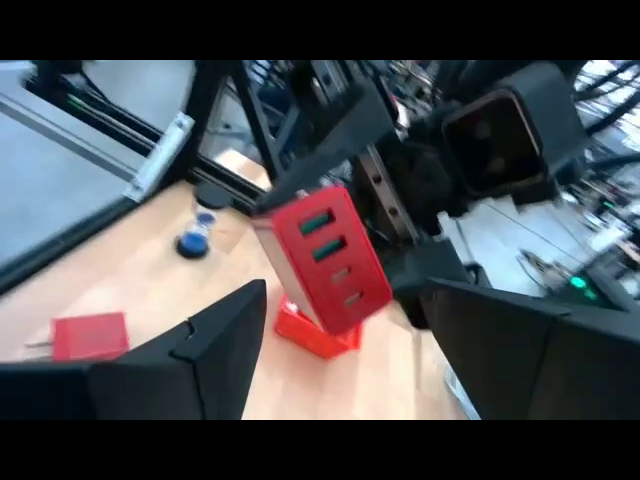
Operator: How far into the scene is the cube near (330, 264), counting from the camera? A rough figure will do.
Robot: About 102 millimetres from the camera.
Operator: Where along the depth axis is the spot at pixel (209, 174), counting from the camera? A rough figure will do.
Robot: It's about 583 millimetres away.
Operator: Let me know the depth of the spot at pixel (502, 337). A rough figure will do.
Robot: 69 millimetres.
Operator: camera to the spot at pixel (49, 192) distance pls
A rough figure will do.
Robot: Roughly 1357 millimetres from the viewpoint.
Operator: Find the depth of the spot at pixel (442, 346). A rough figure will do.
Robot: Maybe 96 millimetres.
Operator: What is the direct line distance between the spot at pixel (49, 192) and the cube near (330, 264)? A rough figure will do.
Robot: ~1708 millimetres
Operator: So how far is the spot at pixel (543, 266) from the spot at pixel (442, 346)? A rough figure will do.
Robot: About 4356 millimetres, straight-line.
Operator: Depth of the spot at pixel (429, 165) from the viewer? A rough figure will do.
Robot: 174 millimetres.
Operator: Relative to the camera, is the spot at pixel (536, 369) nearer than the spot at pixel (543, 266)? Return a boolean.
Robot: true
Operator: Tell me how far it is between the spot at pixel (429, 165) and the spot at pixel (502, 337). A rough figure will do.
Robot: Close to 123 millimetres.
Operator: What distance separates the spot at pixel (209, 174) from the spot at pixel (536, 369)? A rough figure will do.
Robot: Looks like 592 millimetres.
